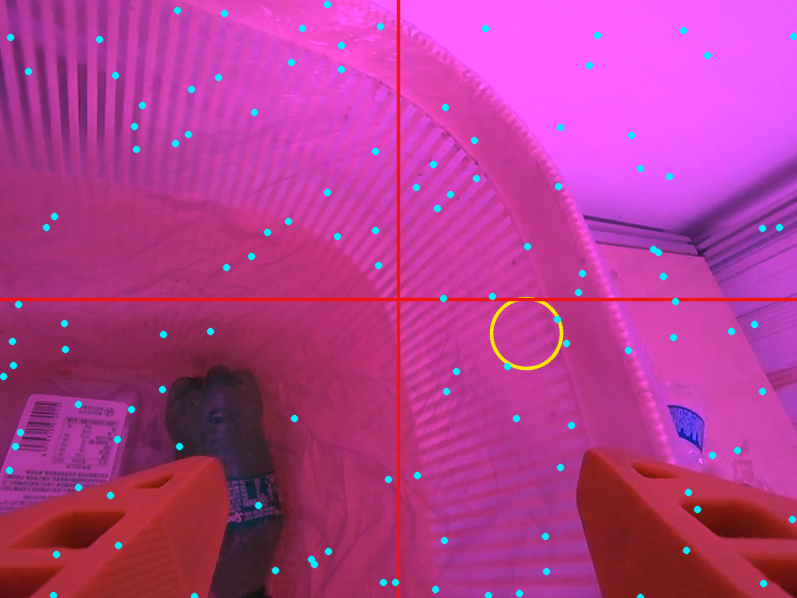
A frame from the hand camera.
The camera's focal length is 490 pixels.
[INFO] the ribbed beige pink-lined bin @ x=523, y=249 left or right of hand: right
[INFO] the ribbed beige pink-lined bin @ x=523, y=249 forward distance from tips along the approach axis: 10 cm
